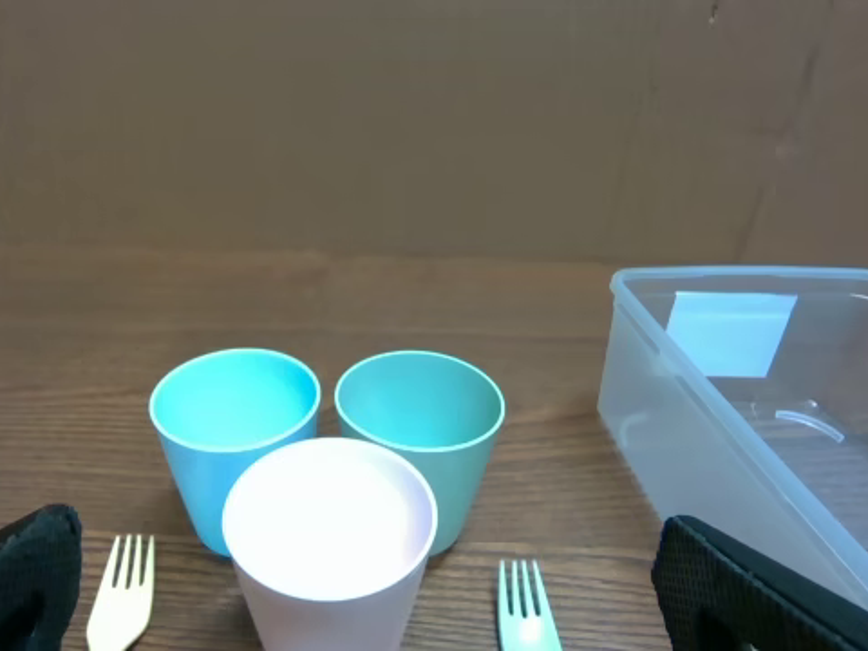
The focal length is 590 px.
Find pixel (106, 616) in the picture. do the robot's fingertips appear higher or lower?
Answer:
Higher
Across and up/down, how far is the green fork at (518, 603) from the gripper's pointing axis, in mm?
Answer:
67 mm to the right, 161 mm down
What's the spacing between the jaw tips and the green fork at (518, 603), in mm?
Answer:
210 mm
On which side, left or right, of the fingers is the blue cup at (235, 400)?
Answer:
Left
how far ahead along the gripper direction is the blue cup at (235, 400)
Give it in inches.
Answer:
7.3 in
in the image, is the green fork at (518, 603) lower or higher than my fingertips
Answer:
Lower
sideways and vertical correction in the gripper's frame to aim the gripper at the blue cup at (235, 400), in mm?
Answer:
70 mm to the left, 95 mm down
